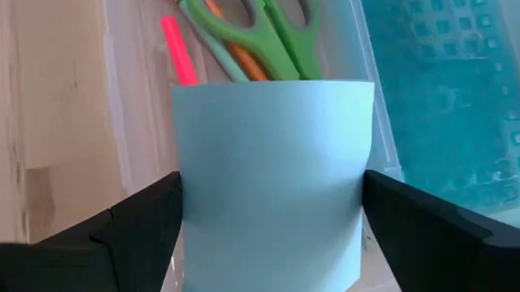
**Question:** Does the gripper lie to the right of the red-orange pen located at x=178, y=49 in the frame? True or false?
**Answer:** true

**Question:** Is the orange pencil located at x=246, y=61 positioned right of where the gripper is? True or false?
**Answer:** false

